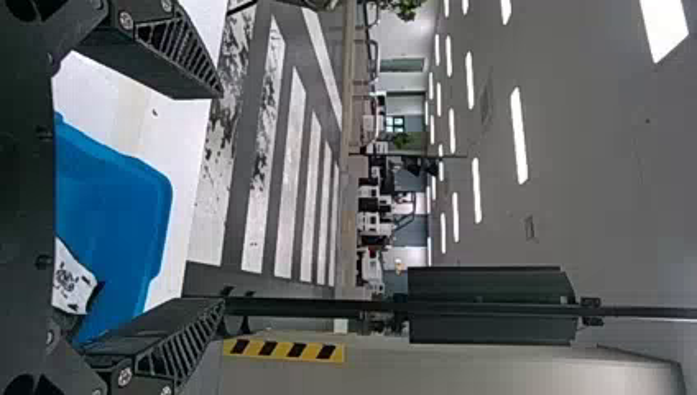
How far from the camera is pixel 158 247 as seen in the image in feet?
1.39

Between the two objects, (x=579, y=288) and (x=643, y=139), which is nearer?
(x=643, y=139)

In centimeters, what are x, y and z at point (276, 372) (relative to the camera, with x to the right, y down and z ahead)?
(-48.1, 110.4, 221.6)

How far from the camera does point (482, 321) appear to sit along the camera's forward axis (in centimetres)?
156.2

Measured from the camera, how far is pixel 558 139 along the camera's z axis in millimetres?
3499

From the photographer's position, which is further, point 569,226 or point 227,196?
point 569,226

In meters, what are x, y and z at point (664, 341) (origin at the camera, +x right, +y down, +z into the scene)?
(1.841, 0.863, 2.101)

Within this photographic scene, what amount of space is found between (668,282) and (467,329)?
1.44 m

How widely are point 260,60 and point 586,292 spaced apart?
3.33m

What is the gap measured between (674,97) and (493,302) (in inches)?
66.87

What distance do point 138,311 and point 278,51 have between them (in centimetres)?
338.2

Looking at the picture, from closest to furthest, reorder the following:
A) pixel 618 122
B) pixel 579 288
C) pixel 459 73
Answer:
1. pixel 618 122
2. pixel 579 288
3. pixel 459 73

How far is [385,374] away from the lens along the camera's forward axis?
2.15 meters

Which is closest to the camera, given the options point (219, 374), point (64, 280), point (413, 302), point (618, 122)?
point (64, 280)

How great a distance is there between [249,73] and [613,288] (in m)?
3.15

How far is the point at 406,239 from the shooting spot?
8.78 meters

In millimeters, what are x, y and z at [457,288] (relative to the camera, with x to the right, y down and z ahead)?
(462, 414, 1585)

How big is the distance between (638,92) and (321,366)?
271.6 centimetres

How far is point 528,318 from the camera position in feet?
5.05

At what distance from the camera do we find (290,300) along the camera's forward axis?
5.274ft

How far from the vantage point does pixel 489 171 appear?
5900 millimetres

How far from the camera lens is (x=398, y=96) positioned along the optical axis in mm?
7588
